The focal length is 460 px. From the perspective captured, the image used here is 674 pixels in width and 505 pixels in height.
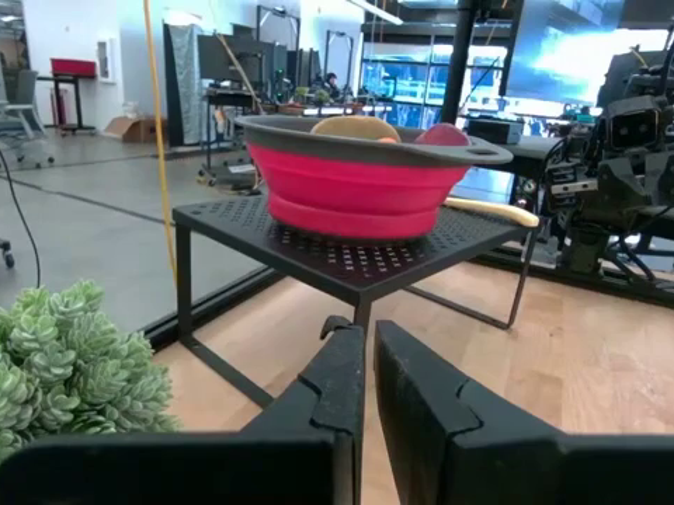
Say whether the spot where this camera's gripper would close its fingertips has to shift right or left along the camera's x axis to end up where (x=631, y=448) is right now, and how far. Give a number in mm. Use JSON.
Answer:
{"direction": "right", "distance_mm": 16}

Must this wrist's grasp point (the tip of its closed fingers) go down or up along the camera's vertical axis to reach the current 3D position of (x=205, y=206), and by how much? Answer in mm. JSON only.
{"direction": "up", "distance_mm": 62}

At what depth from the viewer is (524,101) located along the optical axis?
129.0 centimetres

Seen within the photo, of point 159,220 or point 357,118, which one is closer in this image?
point 357,118

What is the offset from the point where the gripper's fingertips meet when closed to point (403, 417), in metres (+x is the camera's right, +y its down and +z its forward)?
(0.005, 0.009, -0.030)

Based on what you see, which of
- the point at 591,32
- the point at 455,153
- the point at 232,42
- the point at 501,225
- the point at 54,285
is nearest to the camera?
the point at 455,153

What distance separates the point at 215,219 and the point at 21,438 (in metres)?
0.230

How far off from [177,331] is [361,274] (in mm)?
241

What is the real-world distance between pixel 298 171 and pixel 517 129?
1.121 m

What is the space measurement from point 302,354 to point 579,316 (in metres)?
0.378

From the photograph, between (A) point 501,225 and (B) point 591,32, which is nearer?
(A) point 501,225

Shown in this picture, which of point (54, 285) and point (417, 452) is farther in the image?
point (54, 285)

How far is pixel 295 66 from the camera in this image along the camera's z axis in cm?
487.0

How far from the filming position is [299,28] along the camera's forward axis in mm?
4784

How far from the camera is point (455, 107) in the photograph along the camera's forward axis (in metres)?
1.305

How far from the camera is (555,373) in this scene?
0.459 m

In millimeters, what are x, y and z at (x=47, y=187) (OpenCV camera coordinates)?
(-2778, -624, 4240)

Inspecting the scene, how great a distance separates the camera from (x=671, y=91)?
1.773 feet

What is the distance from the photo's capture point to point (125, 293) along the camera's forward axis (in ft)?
7.790

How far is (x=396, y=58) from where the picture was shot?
4575 millimetres

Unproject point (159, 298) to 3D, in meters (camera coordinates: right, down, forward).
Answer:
(-0.944, 0.243, 2.377)

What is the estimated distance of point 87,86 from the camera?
19.396 ft

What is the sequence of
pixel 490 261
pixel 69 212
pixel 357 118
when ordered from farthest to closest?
1. pixel 69 212
2. pixel 490 261
3. pixel 357 118

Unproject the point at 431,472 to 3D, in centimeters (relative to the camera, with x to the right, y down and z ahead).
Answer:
(1.4, 3.2, 6.7)

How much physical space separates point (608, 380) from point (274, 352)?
333 millimetres

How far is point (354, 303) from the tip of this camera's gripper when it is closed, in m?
0.166

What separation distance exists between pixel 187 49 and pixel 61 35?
1667 mm
